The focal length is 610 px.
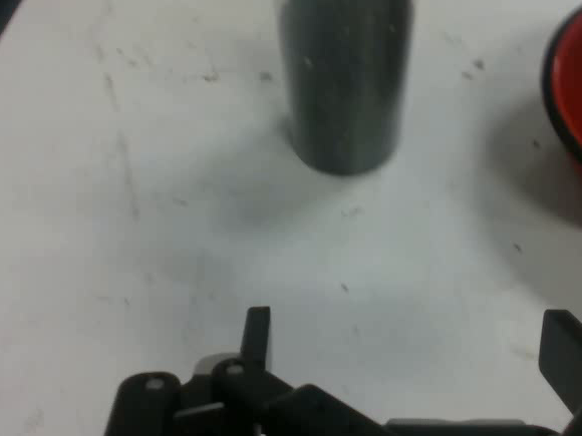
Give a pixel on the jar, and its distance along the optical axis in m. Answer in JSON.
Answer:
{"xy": [348, 76], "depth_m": 0.276}

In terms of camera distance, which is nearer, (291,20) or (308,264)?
(291,20)

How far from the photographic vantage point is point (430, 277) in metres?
0.31

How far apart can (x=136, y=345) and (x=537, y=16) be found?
314 mm

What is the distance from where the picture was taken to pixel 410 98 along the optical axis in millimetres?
365

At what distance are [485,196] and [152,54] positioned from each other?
0.751 feet

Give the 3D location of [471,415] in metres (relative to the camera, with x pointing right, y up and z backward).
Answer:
(0.081, -0.089, -0.275)

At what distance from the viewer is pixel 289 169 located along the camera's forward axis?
13.68 inches

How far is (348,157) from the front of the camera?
0.33 meters

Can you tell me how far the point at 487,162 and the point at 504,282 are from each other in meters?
0.07

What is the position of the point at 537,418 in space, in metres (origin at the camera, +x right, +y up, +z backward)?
(0.110, -0.090, -0.271)

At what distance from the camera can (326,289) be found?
1.017 ft

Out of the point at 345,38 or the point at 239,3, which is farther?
the point at 239,3

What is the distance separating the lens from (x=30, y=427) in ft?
0.95

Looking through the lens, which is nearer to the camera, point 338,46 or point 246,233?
point 338,46

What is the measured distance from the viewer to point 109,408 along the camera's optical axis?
0.29 meters

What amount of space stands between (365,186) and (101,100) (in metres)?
0.17

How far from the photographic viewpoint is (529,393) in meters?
0.28
